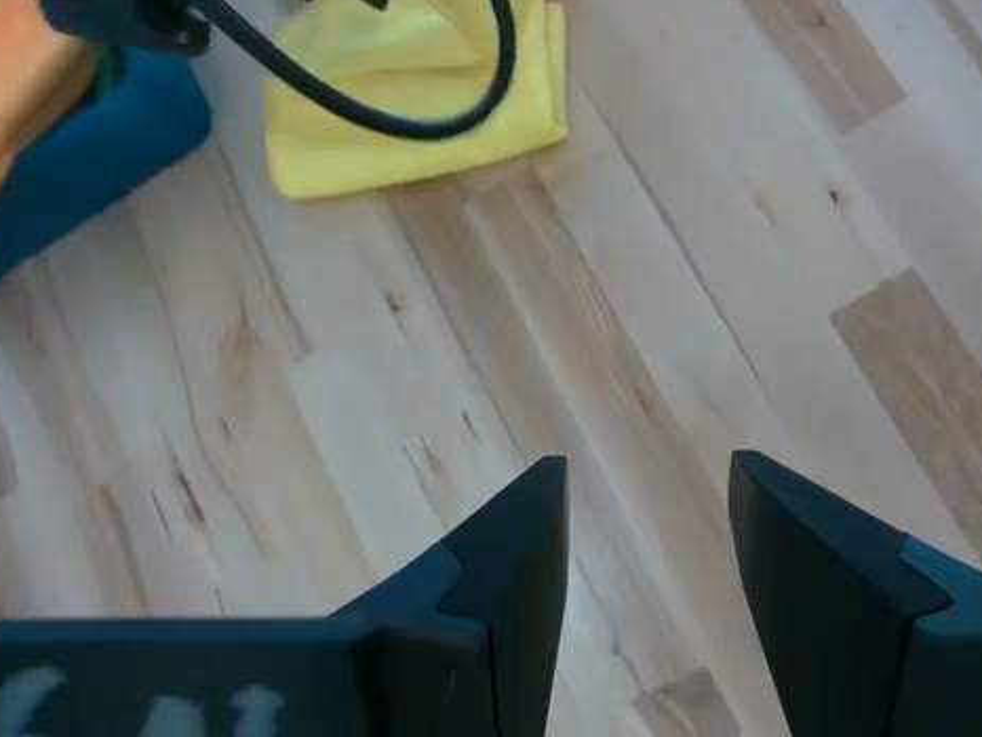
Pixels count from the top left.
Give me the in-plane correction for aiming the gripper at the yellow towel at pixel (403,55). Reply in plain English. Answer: 10.2 cm left and 8.6 cm up in the end effector's frame.
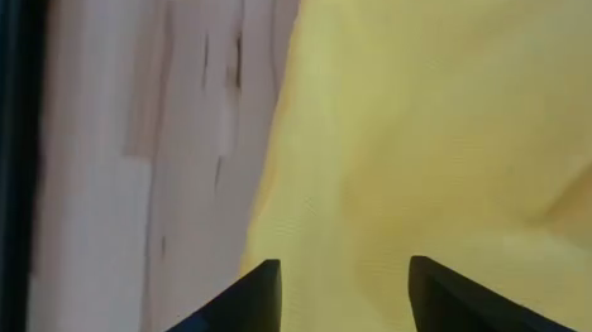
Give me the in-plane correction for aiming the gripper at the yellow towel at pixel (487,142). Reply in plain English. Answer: 6.8 cm right and 2.1 cm up in the end effector's frame.
